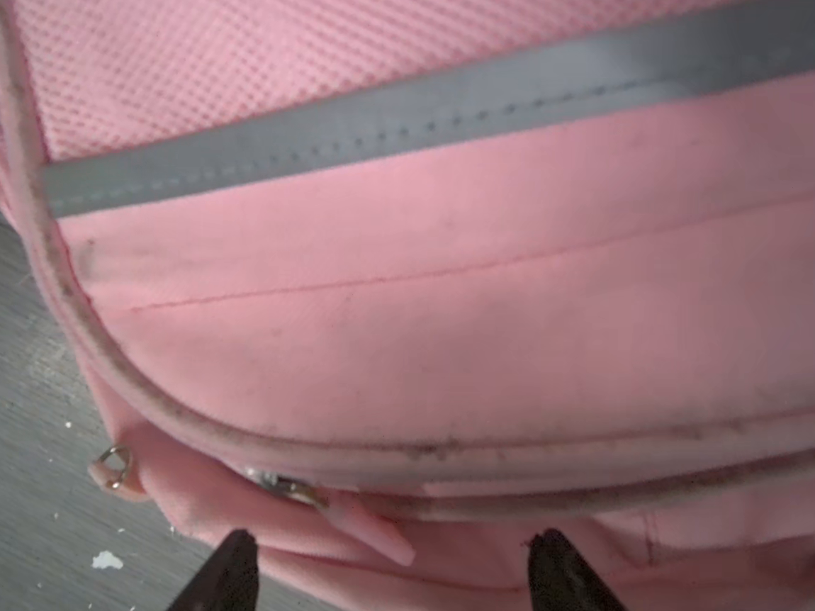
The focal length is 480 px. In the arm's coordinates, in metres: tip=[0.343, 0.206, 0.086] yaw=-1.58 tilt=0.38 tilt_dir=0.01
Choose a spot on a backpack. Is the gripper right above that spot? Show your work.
Backpack: pixel (443, 157)
Spot straight below the gripper: (427, 419)
Gap right in the image ~ 0.000 m
Gap up in the image ~ 0.071 m
Image right, in the arm's axes = (cos(yaw), sin(yaw)) = (cos(-1.58), sin(-1.58)) = (-0.009, -1.000)
Image up, in the arm's axes = (-sin(yaw), cos(yaw)) = (1.000, -0.009)
Move = gap right * image right + gap up * image up = 0.000 * (-0.009, -1.000) + 0.071 * (1.000, -0.009) = (0.071, -0.001) m
Goal = tip + move = (0.343, 0.206) + (0.071, -0.001) = (0.414, 0.205) m
Distance to move = sqrt(0.071**2 + (-0.001)**2) = 0.071 m
Lined up (within 0.02 m)? 0.071 >= 0.02, so no
